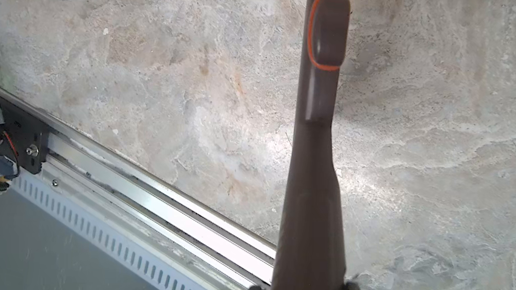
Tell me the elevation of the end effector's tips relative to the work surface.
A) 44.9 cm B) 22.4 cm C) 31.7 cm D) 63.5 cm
B)
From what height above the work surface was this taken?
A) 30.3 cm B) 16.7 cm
A)
